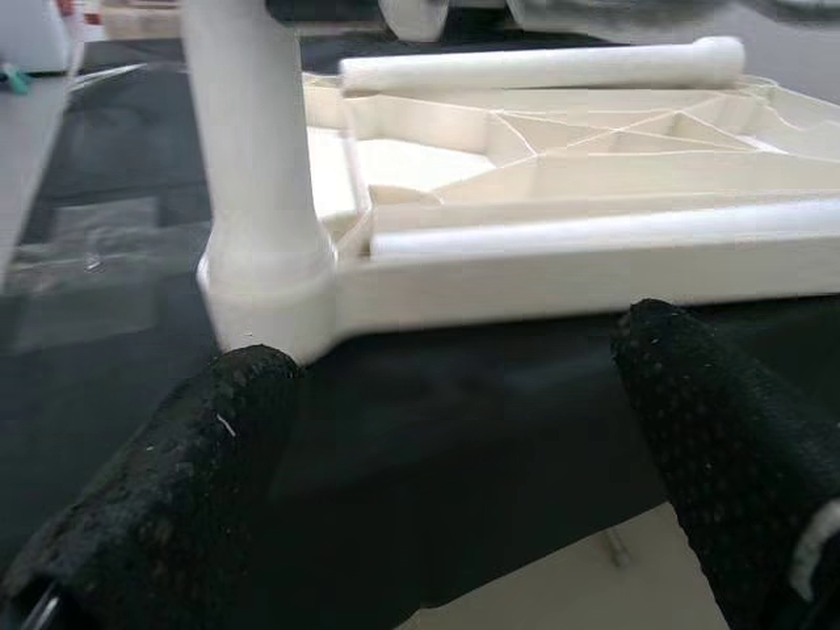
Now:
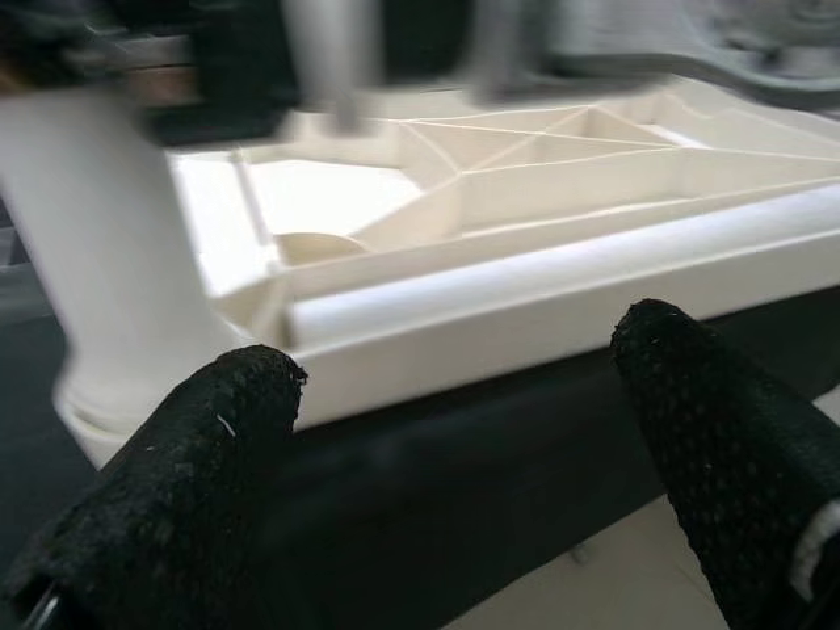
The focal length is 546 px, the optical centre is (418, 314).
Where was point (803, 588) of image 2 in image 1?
on the gripper
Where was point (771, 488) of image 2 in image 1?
on the gripper
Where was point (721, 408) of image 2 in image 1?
on the gripper
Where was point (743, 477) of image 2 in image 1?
on the gripper
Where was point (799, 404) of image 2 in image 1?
on the gripper
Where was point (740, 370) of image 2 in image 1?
on the gripper
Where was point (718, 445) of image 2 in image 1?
on the gripper
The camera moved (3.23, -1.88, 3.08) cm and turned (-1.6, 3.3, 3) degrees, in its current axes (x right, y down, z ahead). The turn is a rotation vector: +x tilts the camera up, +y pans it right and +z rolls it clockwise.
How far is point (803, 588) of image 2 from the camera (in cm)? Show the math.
Match in image 1: it moves with the camera, so can't triangulate
Estimated depth: about 5.6 cm
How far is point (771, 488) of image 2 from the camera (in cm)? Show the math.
Match in image 1: it moves with the camera, so can't triangulate
Estimated depth: about 6.0 cm
